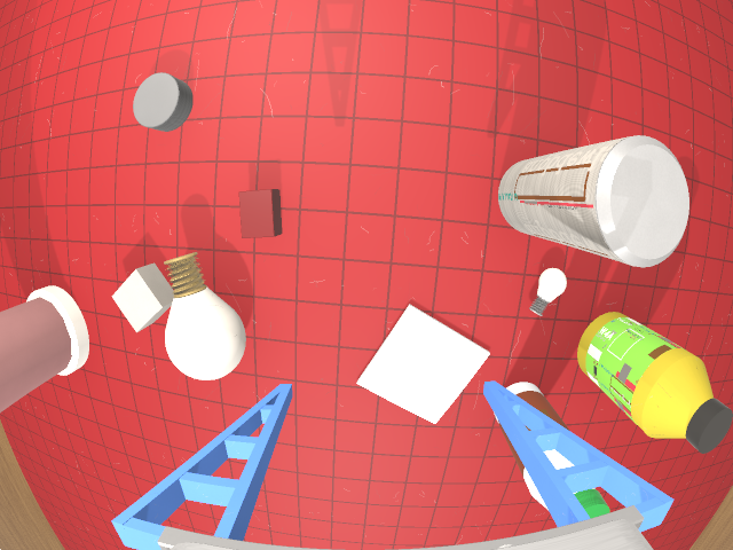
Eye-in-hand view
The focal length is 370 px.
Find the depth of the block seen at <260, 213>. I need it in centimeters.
23.3 cm

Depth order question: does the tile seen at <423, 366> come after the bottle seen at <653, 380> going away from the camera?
yes

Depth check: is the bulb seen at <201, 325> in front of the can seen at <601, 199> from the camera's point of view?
no

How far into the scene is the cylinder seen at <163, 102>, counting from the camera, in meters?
0.217 m

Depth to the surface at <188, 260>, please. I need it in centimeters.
22.8 cm

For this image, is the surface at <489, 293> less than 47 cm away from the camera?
yes

